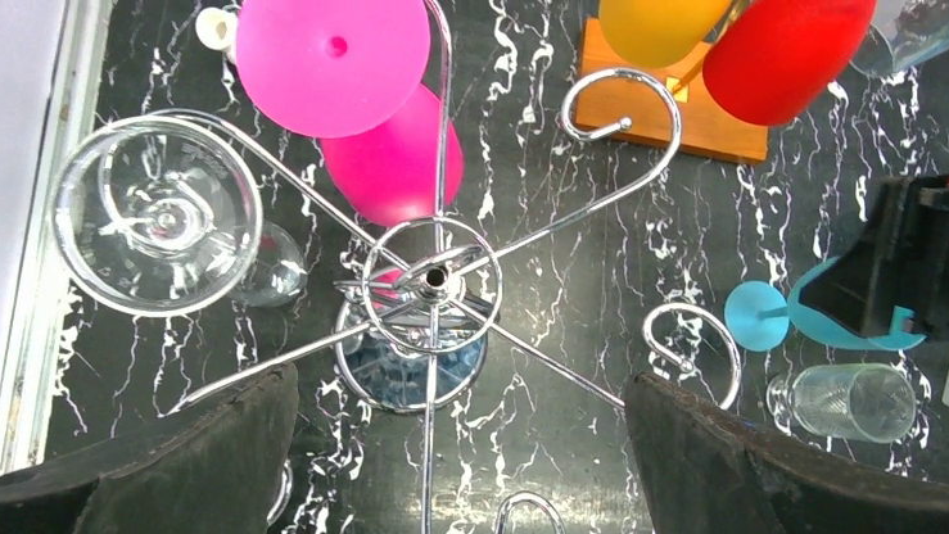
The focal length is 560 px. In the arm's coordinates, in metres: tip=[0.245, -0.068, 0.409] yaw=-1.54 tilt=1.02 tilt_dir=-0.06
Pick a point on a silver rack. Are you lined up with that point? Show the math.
Silver rack: pixel (423, 304)
Spot straight below the gripper: (406, 388)
Gap right in the picture ≈ -0.005 m (measured in the arm's xy plane; from this camera angle, the point appears right of the landing spot)
Gap up in the picture ≈ 0.031 m
Picture right, in the arm's axes = (cos(yaw), sin(yaw)) = (cos(-1.54), sin(-1.54)) = (0.031, -1.000)
Picture up, in the arm's axes = (-sin(yaw), cos(yaw)) = (1.000, 0.031)
Move = gap right × picture right + gap up × picture up = -0.005 × (0.031, -1.000) + 0.031 × (1.000, 0.031) = (0.031, 0.006) m
Target = tip + move = (0.245, -0.068) + (0.031, 0.006) = (0.276, -0.062) m
Distance to move = √(0.031² + 0.006²) = 0.032 m
Lined up (within 0.02 m)? 0.032 ≥ 0.02, so no
